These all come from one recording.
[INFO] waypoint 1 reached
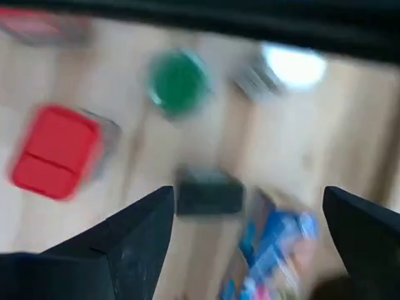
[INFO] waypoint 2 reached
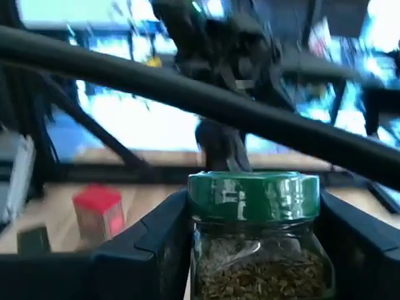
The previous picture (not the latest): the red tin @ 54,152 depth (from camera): 20.6 cm.
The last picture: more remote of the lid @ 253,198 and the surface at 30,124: The surface at 30,124.
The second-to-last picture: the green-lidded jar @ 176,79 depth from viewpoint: 18.5 cm.
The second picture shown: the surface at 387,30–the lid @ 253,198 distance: 312.4 cm.
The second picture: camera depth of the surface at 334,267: 7.3 cm.
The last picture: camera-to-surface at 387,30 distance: 238.4 cm.
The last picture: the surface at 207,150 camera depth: 58.2 cm.
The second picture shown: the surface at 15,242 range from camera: 45.0 cm.
